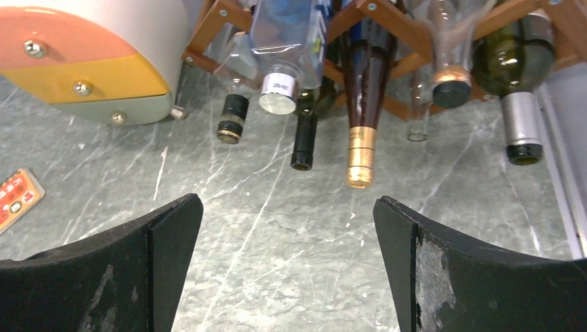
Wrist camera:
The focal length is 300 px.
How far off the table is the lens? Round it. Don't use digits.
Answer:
forty-four centimetres
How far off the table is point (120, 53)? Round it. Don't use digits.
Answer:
eighteen centimetres
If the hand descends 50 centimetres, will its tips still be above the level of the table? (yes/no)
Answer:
no
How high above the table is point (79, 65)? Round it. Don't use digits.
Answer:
seventeen centimetres
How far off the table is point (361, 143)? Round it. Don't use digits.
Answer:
fifteen centimetres
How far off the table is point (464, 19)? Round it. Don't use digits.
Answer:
twenty-three centimetres
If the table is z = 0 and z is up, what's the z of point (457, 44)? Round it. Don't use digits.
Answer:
twenty-two centimetres
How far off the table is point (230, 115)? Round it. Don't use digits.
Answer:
sixteen centimetres
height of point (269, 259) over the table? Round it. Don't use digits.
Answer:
zero centimetres
